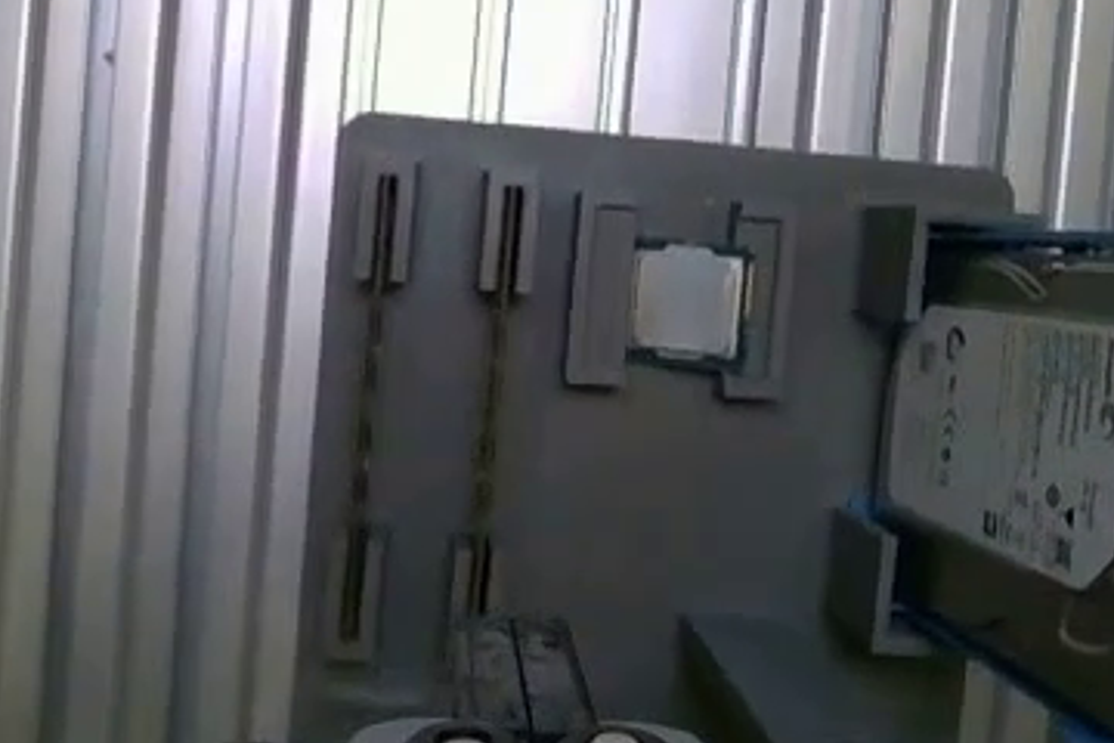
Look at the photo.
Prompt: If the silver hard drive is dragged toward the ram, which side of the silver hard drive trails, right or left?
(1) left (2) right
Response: 2

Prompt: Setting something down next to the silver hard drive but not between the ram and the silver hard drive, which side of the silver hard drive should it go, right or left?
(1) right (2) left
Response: 1

